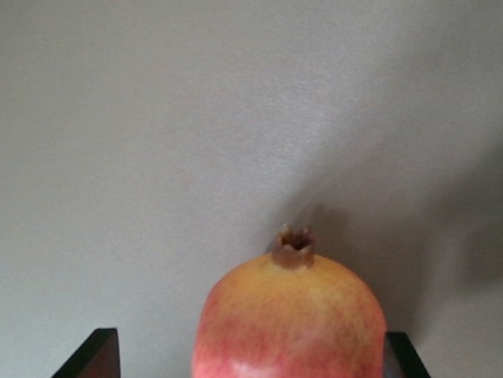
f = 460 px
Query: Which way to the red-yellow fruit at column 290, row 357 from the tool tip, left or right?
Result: I'm going with right.
